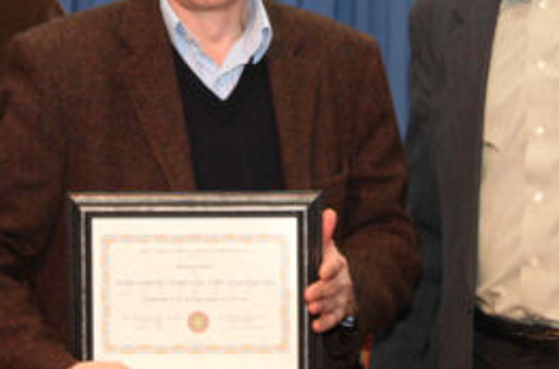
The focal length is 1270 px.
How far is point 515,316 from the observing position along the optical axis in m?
2.35

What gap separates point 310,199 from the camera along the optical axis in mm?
1872

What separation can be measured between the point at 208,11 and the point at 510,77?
645 mm

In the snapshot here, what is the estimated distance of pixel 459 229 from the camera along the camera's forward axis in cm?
241

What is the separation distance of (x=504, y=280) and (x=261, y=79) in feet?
2.03

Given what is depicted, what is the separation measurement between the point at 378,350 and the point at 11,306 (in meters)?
0.91

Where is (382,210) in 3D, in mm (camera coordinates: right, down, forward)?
(175, 43, 2164)

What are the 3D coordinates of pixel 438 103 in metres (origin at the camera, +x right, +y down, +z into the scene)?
(0.31, -0.16, 2.50)

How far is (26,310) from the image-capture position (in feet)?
6.45

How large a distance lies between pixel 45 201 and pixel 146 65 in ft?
0.88

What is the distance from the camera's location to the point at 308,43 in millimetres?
2109

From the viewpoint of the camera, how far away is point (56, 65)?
201cm

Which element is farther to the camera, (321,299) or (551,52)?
(551,52)

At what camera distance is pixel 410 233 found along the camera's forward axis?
86.4 inches

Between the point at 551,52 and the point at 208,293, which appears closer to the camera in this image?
the point at 208,293

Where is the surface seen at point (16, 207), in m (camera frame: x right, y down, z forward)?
(-0.41, 0.04, 1.99)

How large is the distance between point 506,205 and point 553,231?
0.35 ft

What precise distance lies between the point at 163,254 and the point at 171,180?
13 cm

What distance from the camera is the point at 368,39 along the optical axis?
217 cm

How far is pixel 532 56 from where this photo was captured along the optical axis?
2.34 meters
